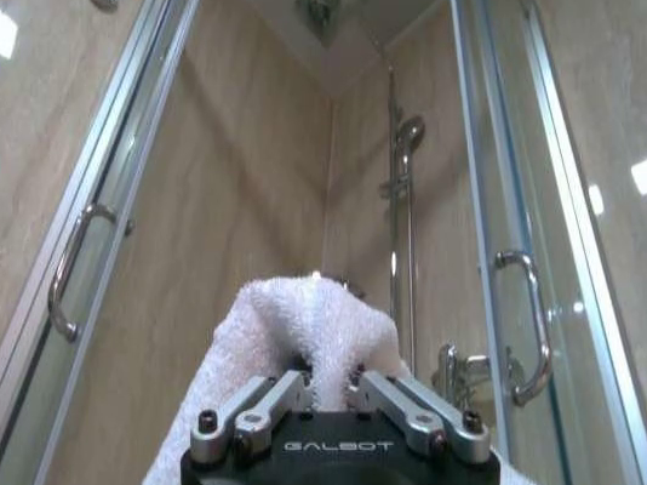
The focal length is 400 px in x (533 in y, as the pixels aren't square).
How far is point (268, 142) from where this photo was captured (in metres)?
1.514

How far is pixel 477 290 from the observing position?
40.69 inches

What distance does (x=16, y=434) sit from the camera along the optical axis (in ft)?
1.454

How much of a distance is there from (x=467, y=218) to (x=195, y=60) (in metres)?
0.975

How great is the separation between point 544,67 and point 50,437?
1.232 m

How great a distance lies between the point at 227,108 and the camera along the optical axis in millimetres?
1400

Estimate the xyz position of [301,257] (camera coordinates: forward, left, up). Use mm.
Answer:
(1481, 86, -42)

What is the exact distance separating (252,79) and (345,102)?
0.487 m

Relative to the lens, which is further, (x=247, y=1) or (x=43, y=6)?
(x=247, y=1)

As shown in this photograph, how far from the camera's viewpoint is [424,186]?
4.251 ft

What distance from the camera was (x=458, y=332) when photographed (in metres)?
1.035

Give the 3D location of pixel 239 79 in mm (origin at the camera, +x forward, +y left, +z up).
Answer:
(1484, 322, 465)

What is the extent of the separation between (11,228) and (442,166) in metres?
1.164

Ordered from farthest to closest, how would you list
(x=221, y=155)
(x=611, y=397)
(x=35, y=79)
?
(x=221, y=155), (x=35, y=79), (x=611, y=397)

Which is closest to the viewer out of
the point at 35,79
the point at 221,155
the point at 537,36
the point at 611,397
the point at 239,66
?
the point at 611,397

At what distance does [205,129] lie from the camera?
1.308 meters

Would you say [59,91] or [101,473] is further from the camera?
[59,91]

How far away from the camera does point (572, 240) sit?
2.852ft

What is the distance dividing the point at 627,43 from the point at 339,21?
0.994m

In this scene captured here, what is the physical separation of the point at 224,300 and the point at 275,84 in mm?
768

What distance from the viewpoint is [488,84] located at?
2.267 ft

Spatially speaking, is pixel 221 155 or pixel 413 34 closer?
pixel 221 155

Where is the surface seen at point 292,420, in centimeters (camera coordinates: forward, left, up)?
(15.2, 1.2, -5.1)
